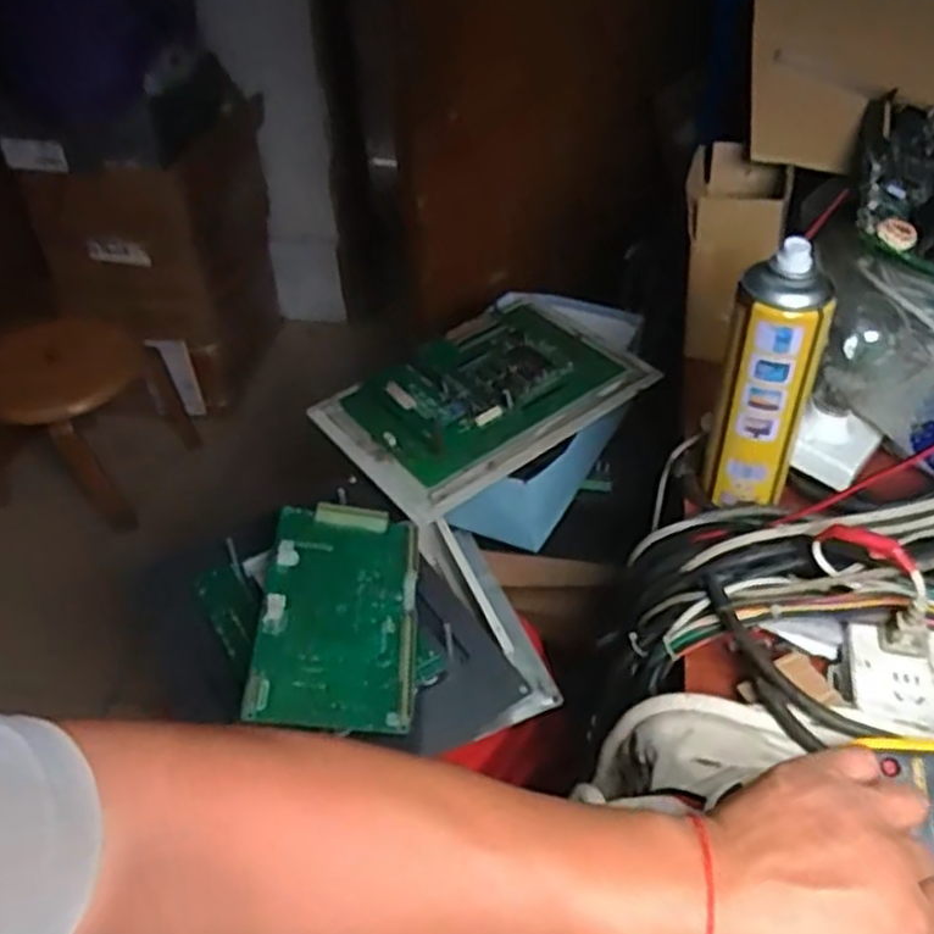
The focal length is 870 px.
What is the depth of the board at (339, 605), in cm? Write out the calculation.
Edges: (330, 504), (330, 733)
Real size ≈ 18.3 cm
Apparent size = 733 - 504 = 229 px
Depth = focal length × real size / apparent size = 870 × 18.3 / 229 = 69.5 cm
